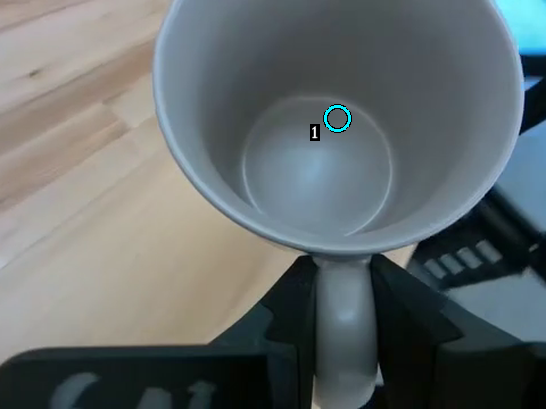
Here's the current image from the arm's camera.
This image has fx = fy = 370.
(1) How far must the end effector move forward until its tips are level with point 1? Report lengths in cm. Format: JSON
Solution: {"estimate_cm": 5.4}
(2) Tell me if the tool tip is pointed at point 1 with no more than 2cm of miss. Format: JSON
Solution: {"estimate": false}
